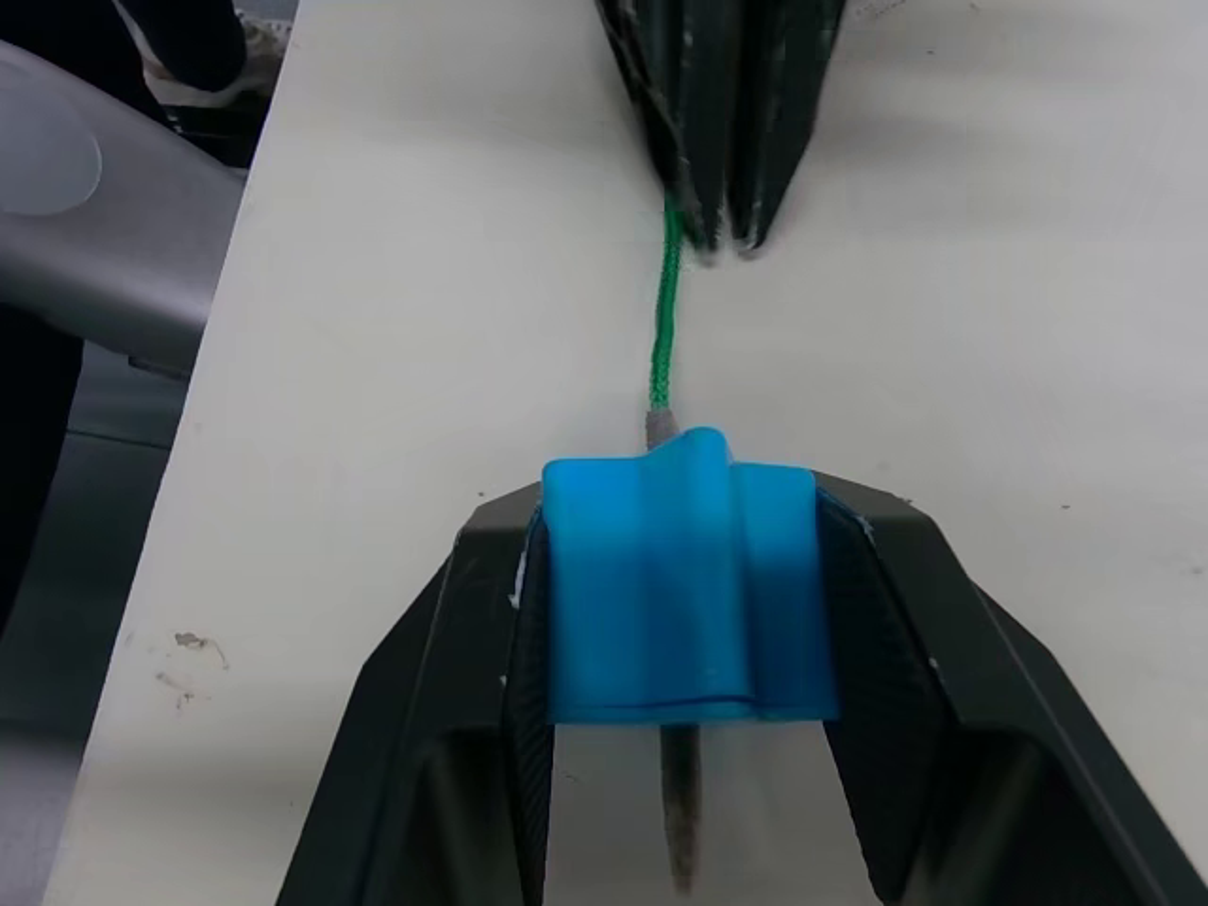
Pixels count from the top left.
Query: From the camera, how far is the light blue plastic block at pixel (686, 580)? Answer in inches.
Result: 3.0
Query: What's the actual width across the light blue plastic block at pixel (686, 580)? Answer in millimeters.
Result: 29
